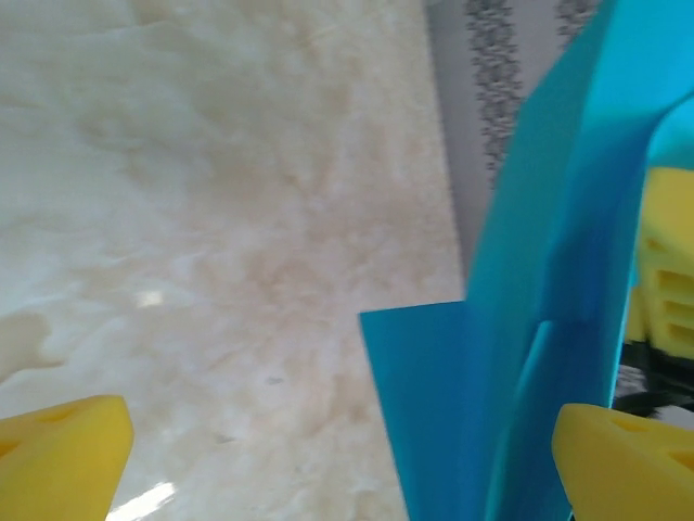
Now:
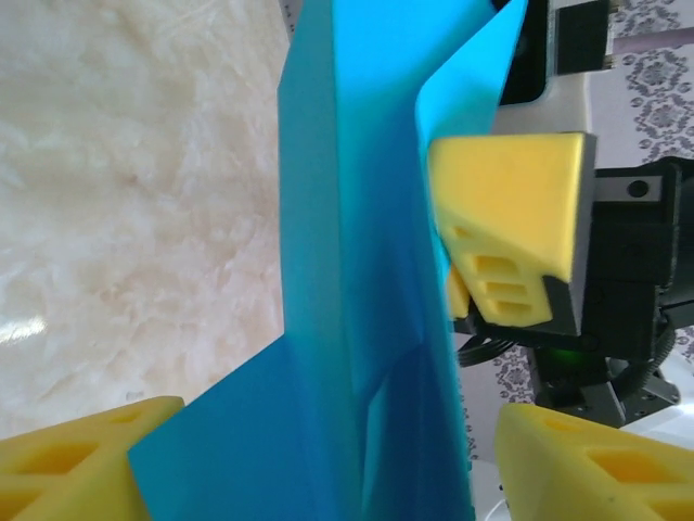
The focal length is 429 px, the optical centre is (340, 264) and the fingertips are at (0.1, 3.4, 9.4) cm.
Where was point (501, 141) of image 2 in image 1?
out of view
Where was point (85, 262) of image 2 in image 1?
[250, 250]
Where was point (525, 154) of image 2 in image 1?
out of view
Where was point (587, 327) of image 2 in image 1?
out of view
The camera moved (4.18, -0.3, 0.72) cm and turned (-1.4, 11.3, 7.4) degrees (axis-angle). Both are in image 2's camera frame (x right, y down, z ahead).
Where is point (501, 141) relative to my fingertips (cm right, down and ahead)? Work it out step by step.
Same point in image 1: out of view, so can't triangulate
Depth ≈ 8.1 cm
Right of the camera = (x − centre x) × depth / focal length = (501 − 340) × 8.1 / 429 = 3.0 cm
Down from the camera = (y − centre y) × depth / focal length = (141 − 264) × 8.1 / 429 = -2.3 cm
Offset = (right, down, depth) − fingertips = (3.0, -2.3, 8.1) − (0.1, 3.4, 9.4) = (2.9, -5.7, -1.3) cm
If I closed now, would that point be between the fingertips? no
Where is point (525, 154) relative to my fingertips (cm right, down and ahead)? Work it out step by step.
Same point in image 1: out of view, so can't triangulate
Depth ≈ 8.0 cm
Right of the camera = (x − centre x) × depth / focal length = (525 − 340) × 8.0 / 429 = 3.4 cm
Down from the camera = (y − centre y) × depth / focal length = (154 − 264) × 8.0 / 429 = -2.1 cm
Offset = (right, down, depth) − fingertips = (3.4, -2.1, 8.0) − (0.1, 3.4, 9.4) = (3.3, -5.5, -1.4) cm
If I closed now, would that point be between the fingertips? no
